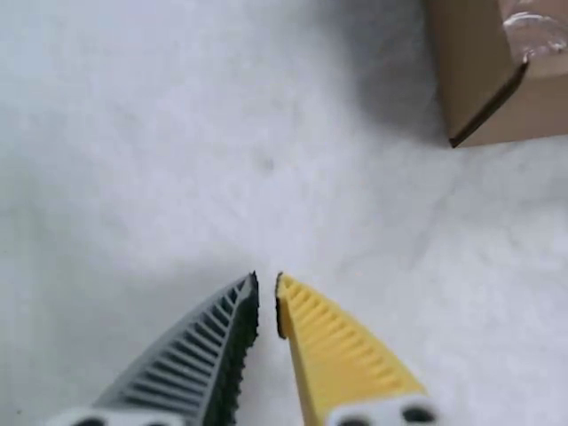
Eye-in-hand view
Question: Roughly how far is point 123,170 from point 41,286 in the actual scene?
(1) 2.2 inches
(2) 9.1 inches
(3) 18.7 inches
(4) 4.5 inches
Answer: 1

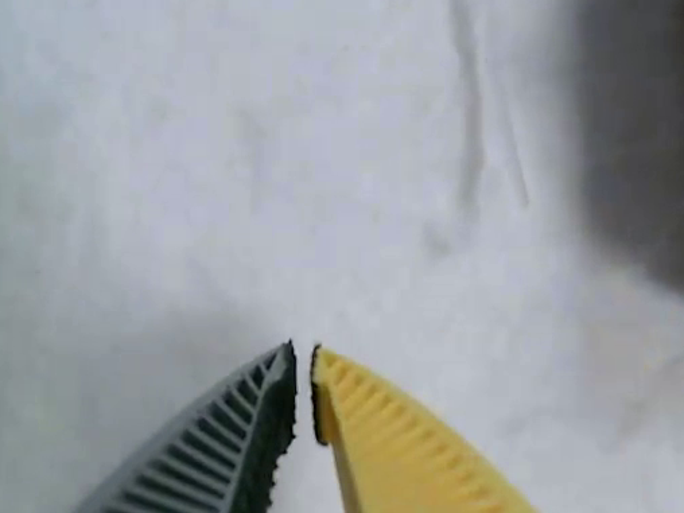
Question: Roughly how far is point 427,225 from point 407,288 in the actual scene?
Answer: 0.7 inches

